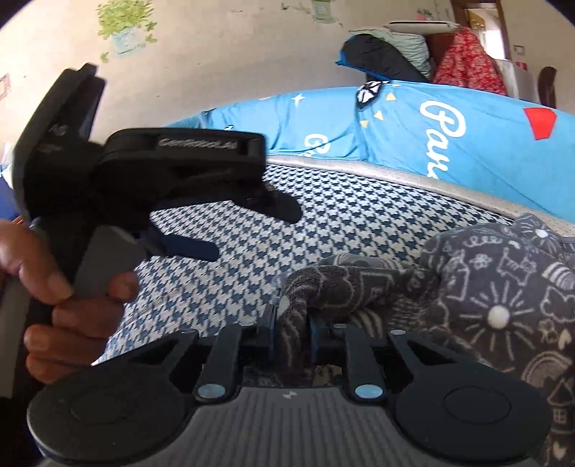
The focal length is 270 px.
1. Which of the two, the spot at [429, 231] or the spot at [171, 95], is further from the camera?
A: the spot at [171, 95]
B: the spot at [429, 231]
A
2. Which of the two, the spot at [374, 56] or the spot at [139, 215], is further from the camera?
A: the spot at [139, 215]
B: the spot at [374, 56]
B
3. Which of the two, the spot at [275, 450] or the spot at [274, 180], is further from the camera?
A: the spot at [274, 180]
B: the spot at [275, 450]
A
4. Tell me how far into the scene the spot at [115, 447] sits, measured from the camera.
A: 3 centimetres
B: 1 centimetre
A
5. Based on this photo, what's the distance between the spot at [115, 447] and the spot at [275, 450]?
A: 6 centimetres
B: 3 centimetres
B
